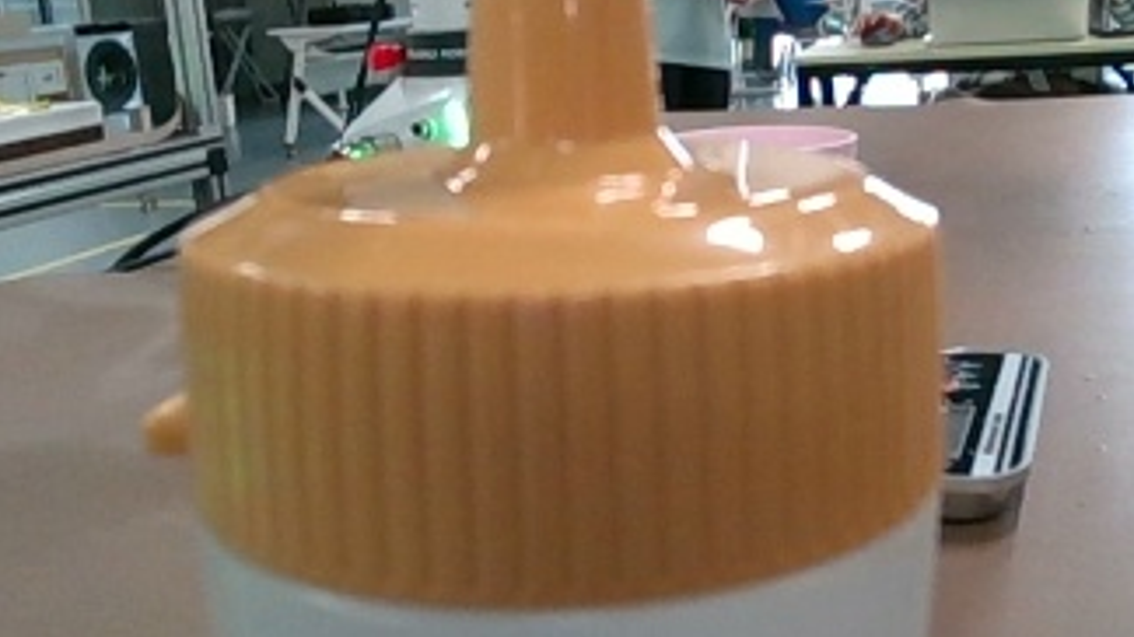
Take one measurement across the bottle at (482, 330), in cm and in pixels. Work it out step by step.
Real span ~ 4.7 cm
Edges: (183, 330), (939, 330)
Span in pixels = 939 - 183 = 756 px
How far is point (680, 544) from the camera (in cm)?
7.8
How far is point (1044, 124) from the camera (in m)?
1.410
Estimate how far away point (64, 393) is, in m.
0.665
